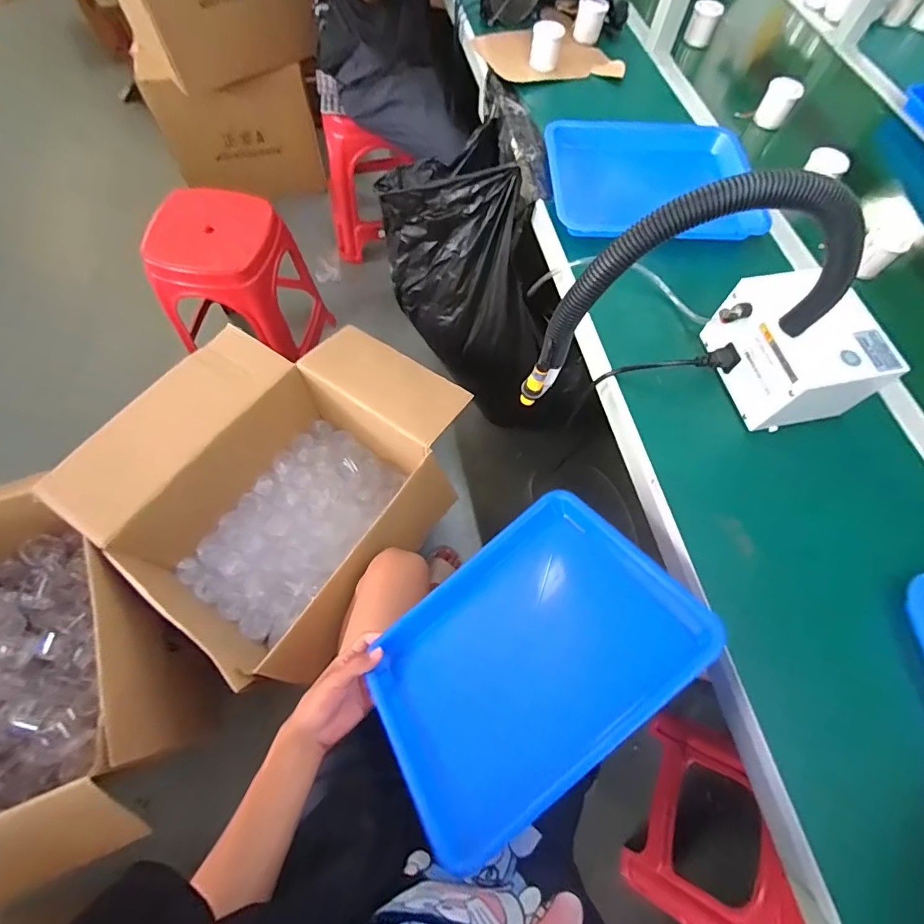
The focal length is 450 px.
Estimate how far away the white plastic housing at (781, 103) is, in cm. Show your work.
Opposite edges: (793, 79), (758, 128)
True size ~ 11.1 cm
Size in pixels = sqrt((793 - 758)**2 + (128 - 79)**2) = 60 px
Depth = focal length * true size / size in pixels = 450 * 11.1 / 60 = 83.2 cm
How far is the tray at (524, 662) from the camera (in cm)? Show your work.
Opposite edges: (432, 854), (709, 608)
True size ~ 44.3 cm
Size in pixels = sqrt((709 - 432)**2 + (854 - 608)**2) = 370 px
Depth = focal length * true size / size in pixels = 450 * 44.3 / 370 = 53.9 cm
